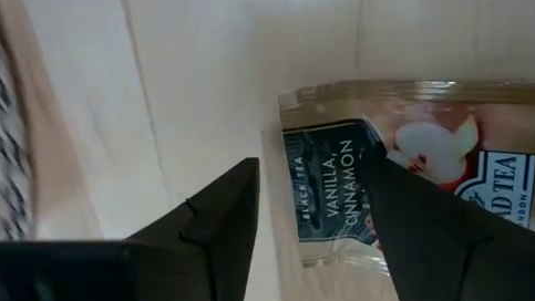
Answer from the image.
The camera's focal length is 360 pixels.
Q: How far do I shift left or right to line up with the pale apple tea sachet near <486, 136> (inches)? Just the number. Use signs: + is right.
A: +1.4
